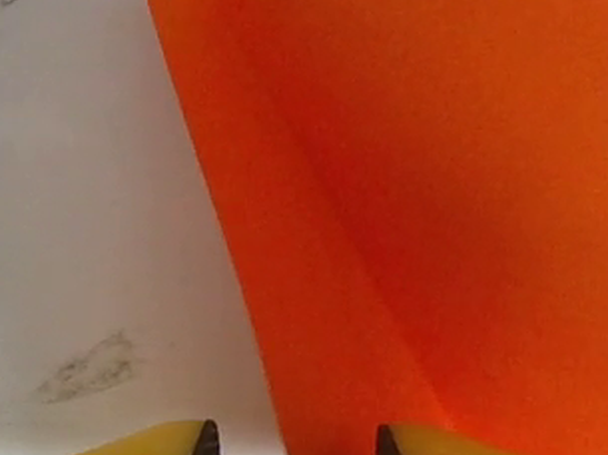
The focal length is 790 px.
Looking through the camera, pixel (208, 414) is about 0.118 metres away.
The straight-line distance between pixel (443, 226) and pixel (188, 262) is 0.038 metres.
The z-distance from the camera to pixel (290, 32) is 0.110 metres.
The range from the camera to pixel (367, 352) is 0.117 metres.
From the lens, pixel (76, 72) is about 0.107 metres away.
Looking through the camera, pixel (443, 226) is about 0.119 metres away.
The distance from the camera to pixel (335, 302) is 0.116 metres.
